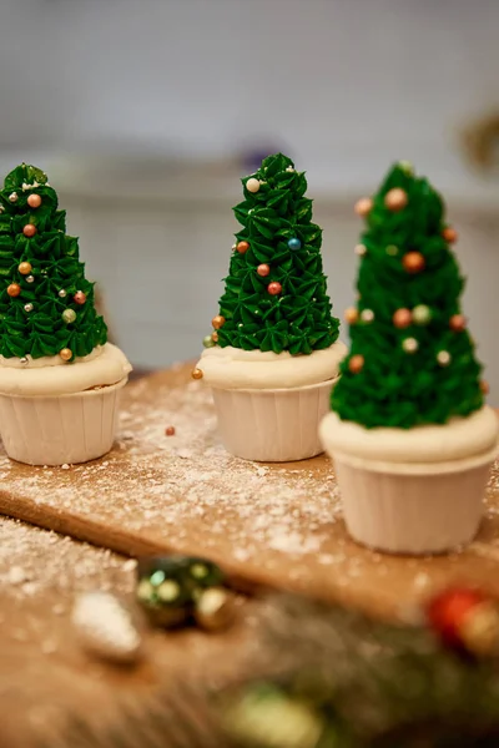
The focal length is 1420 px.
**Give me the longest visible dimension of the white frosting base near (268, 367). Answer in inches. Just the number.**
2.6

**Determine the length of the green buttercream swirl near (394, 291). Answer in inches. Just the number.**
4.0

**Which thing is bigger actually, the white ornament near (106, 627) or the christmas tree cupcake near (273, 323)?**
christmas tree cupcake

